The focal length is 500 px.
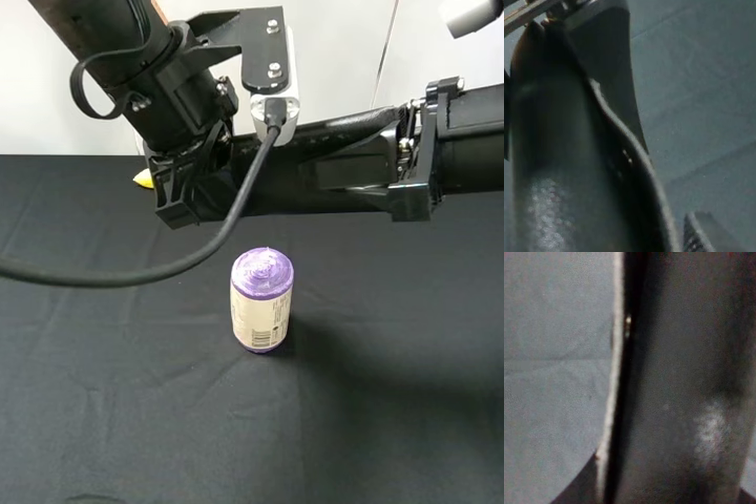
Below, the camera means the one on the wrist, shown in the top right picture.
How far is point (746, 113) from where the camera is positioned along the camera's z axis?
474 millimetres

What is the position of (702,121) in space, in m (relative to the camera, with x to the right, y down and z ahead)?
(0.067, -0.004, 0.477)

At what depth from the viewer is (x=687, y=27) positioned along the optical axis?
1.905 ft

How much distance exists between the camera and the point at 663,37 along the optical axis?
57.6 cm

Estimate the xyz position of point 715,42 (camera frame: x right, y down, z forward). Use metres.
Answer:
(0.092, -0.091, 0.554)

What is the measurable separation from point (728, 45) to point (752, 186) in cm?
18.5

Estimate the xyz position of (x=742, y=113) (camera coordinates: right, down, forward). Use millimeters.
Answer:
(103, -11, 475)

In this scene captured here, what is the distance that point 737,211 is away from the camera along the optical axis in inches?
15.97

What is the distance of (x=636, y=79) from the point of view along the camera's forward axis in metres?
0.535

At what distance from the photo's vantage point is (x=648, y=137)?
1.558 feet

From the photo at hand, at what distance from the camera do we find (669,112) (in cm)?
49.2

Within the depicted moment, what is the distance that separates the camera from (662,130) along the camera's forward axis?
47.8 centimetres

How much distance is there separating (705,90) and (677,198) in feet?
0.429

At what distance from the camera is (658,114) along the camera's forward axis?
493 millimetres
